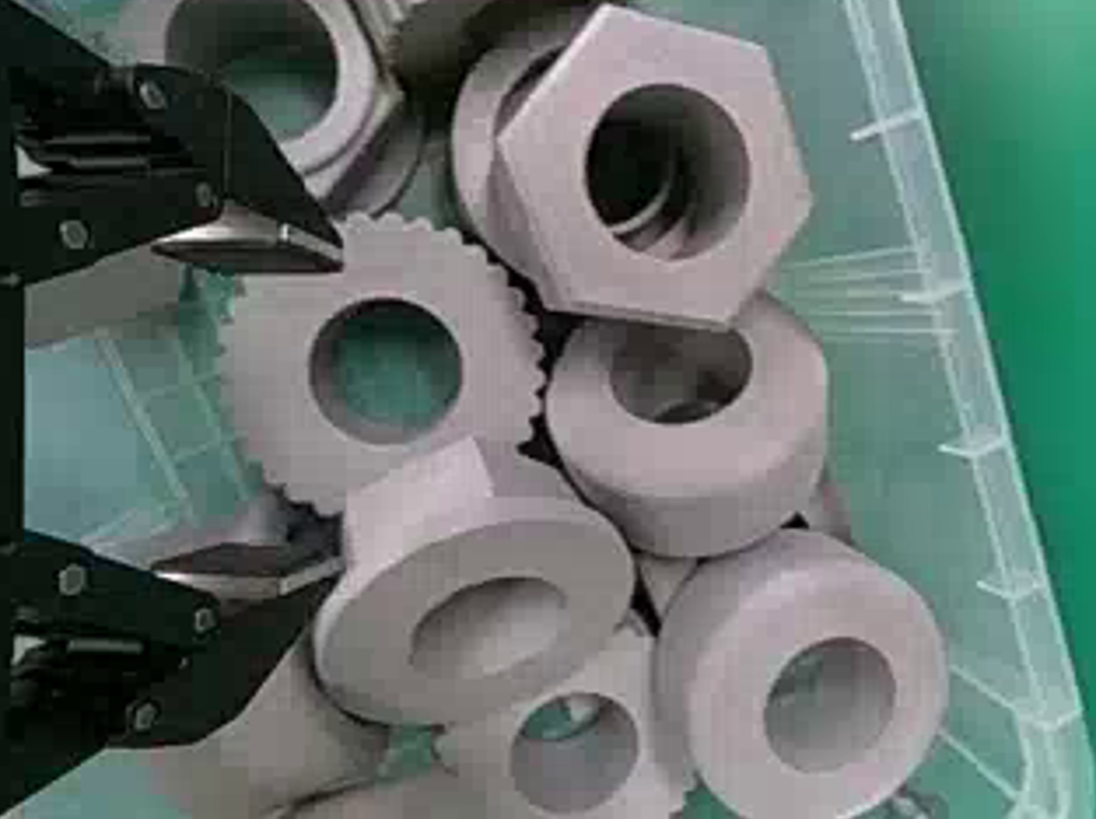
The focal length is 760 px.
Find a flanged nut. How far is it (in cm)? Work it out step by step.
Location: (688, 96)
Edge pixels: (497, 149), (807, 184)
Apparent size = sqrt((807 - 497)^2 + (184 - 149)^2) = 312 px
Real size: about 9.2 cm
Depth = focal length * real size / apparent size = 760 * 9.2 / 312 = 22.4 cm
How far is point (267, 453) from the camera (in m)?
0.243
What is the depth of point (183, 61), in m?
0.236
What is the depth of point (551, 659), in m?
0.264
